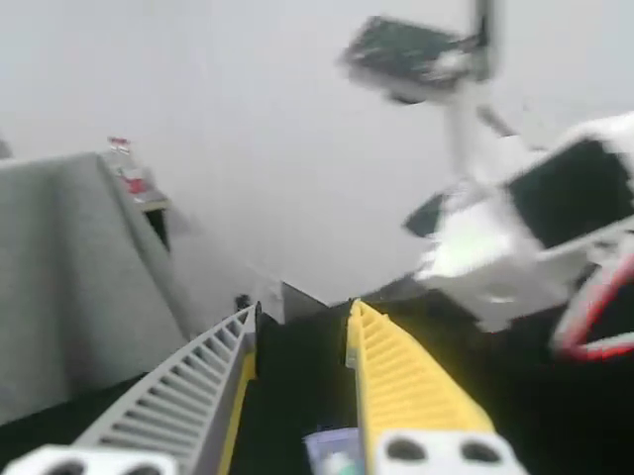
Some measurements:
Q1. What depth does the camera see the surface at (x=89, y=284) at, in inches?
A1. 21.9 in

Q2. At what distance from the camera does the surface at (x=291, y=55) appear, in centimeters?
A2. 123.5 cm

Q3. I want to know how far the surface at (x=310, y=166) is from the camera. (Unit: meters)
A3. 1.296 m

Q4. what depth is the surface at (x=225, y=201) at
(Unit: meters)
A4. 1.838 m

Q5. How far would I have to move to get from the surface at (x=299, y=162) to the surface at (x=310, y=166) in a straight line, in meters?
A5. 0.058 m

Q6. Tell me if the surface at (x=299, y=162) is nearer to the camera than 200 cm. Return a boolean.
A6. True

